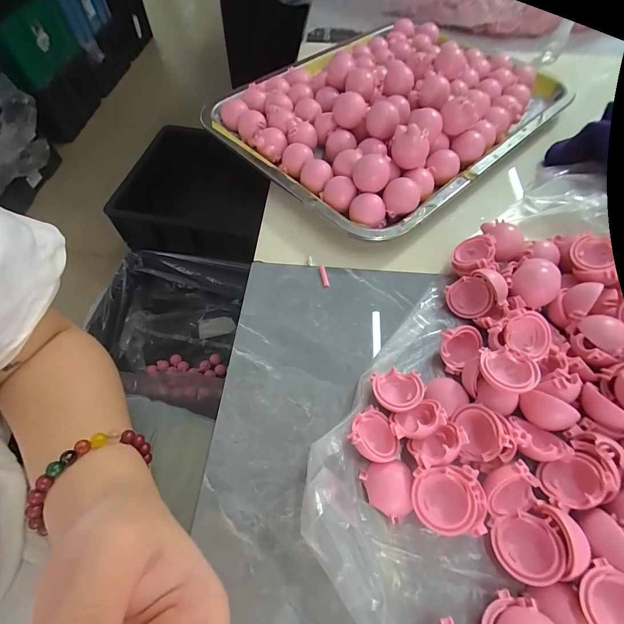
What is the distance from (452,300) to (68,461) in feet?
0.860

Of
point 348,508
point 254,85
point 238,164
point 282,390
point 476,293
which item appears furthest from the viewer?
point 238,164

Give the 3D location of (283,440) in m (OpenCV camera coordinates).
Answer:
(-0.017, 0.077, 0.198)

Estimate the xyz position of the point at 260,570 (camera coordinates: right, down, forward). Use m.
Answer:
(-0.026, 0.130, 0.166)

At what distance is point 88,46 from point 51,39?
0.154 meters

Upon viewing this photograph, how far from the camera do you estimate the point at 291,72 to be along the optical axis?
360mm

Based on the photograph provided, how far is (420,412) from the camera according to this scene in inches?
7.82

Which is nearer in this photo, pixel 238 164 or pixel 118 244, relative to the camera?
pixel 238 164

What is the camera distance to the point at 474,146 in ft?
1.011

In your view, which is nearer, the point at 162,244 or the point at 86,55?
the point at 162,244

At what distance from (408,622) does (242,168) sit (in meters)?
0.855

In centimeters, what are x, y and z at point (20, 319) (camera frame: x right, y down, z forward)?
(-19.7, 0.5, 22.3)

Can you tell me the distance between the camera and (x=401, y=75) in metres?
0.331

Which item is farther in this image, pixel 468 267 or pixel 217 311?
pixel 217 311

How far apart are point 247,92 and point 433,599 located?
17.60 inches

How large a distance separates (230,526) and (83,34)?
2.077m

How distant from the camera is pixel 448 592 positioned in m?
0.160

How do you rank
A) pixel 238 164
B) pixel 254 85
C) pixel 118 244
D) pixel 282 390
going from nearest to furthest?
1. pixel 282 390
2. pixel 254 85
3. pixel 238 164
4. pixel 118 244

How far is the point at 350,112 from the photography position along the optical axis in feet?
0.991

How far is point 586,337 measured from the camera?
0.674ft

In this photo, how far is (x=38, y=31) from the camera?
1.257 meters

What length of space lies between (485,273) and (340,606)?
8.34 inches

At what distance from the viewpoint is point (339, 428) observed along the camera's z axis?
0.186 m
